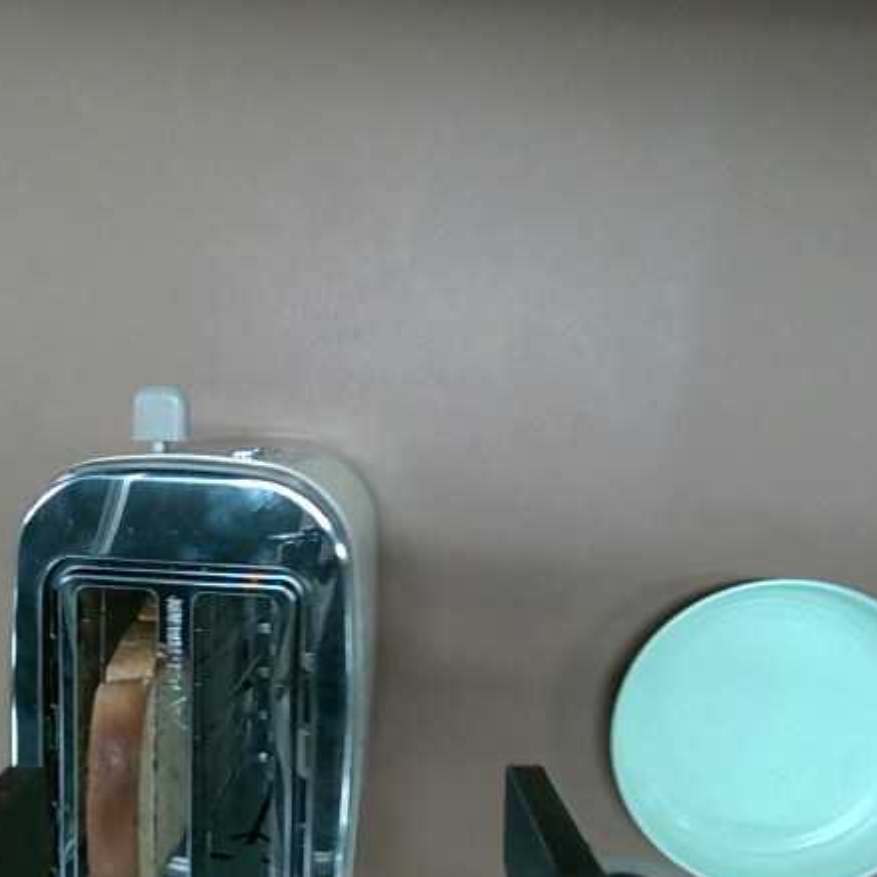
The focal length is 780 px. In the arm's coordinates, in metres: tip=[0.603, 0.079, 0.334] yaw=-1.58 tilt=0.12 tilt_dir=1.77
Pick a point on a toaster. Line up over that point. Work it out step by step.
Toaster: at (334, 582)
Going straight down, the gripper lands at: (348, 593)
Error right in the image ≈ -0.005 m
Error up in the image ≈ 0.006 m
Image right, in the arm's axes = (cos(yaw), sin(yaw)) = (cos(-1.58), sin(-1.58)) = (-0.009, -1.000)
Image up, in the arm's axes = (-sin(yaw), cos(yaw)) = (1.000, -0.009)
Move = error right · image right + error up · image up = -0.005 · (-0.009, -1.000) + 0.006 · (1.000, -0.009) = (0.006, 0.005) m
Goal = tip + move = (0.603, 0.079) + (0.006, 0.005) = (0.609, 0.084) m
Length of the move = √(0.006² + 0.005²) = 0.008 m
Lined up to begin with (within 0.02 m)? 0.008 < 0.02, so yes
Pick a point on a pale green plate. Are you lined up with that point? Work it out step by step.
Pale green plate: at (784, 736)
Going straight down, the gripper lands at: (348, 593)
Error right in the image ≈ 0.257 m
Error up in the image ≈ -0.133 m
Image right, in the arm's axes = (cos(yaw), sin(yaw)) = (cos(-1.58), sin(-1.58)) = (-0.009, -1.000)
Image up, in the arm's axes = (-sin(yaw), cos(yaw)) = (1.000, -0.009)
Move = error right · image right + error up · image up = 0.257 · (-0.009, -1.000) + (-0.133) · (1.000, -0.009) = (-0.135, -0.256) m
Goal = tip + move = (0.603, 0.079) + (-0.135, -0.256) = (0.468, -0.177) m
Length of the move = √((-0.135)² + (-0.256)²) = 0.289 m
Lined up (within 0.02 m)? 0.289 ≥ 0.02, so no
